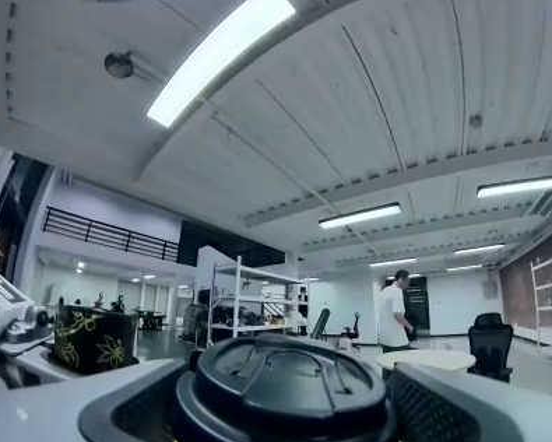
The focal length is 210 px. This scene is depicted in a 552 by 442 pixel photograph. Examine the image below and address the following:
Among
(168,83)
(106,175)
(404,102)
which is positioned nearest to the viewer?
(168,83)

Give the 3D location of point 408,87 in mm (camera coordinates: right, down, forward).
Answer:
(1000, -1095, 1395)

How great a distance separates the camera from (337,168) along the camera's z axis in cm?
241.6

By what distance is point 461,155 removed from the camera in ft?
6.117

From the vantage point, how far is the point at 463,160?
1845mm

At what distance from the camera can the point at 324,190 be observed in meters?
2.848

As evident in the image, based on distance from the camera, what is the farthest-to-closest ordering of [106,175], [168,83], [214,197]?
[214,197] → [106,175] → [168,83]

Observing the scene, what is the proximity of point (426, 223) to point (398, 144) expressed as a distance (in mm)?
2259

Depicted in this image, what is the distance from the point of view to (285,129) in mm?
1968

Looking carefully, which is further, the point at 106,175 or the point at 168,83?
the point at 106,175

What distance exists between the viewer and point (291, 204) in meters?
3.156

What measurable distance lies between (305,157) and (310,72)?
37.82 inches

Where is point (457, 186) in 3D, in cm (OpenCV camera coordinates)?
(248.2, -58.8, 237.9)

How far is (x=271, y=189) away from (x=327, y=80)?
160.2cm

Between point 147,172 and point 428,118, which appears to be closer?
point 428,118

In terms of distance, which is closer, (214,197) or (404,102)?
(404,102)

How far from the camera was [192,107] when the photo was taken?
157.7 cm

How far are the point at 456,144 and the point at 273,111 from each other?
1.872 meters

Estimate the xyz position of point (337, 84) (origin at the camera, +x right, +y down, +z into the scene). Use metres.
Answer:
(0.449, -1.066, 1.502)

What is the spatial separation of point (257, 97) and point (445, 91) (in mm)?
1510

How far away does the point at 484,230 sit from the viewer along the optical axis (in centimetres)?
333.1

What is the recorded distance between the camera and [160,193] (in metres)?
2.694

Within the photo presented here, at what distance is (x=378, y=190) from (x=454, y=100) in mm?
1282
